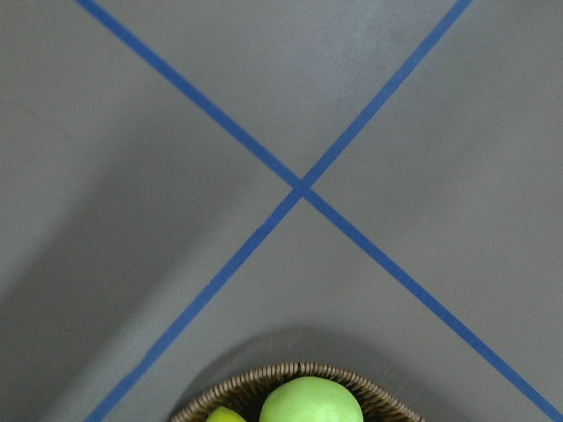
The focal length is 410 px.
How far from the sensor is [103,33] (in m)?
0.314

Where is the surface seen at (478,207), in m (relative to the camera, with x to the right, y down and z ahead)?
(0.173, -0.001, 0.357)

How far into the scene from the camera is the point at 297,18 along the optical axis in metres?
0.335

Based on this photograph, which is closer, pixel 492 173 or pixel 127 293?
pixel 127 293

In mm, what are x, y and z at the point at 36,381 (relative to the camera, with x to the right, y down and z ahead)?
(-186, 131, 307)

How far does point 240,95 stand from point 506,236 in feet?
0.864

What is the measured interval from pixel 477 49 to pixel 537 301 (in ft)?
0.761

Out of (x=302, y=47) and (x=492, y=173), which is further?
(x=492, y=173)

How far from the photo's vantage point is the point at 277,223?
0.333m

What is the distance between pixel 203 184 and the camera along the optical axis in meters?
0.324

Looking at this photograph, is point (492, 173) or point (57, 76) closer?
point (57, 76)

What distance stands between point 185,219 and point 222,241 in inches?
1.34

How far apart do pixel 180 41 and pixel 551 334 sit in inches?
16.20

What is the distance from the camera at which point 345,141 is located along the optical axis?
0.341 m

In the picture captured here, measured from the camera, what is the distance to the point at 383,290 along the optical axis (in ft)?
1.133

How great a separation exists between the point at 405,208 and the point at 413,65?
124 mm

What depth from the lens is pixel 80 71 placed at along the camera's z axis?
311 mm

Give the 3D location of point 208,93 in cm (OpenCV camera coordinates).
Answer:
(-5.9, -9.3, 32.5)

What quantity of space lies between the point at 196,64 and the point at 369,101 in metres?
0.146

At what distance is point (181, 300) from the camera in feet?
1.056

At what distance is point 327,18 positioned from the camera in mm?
339
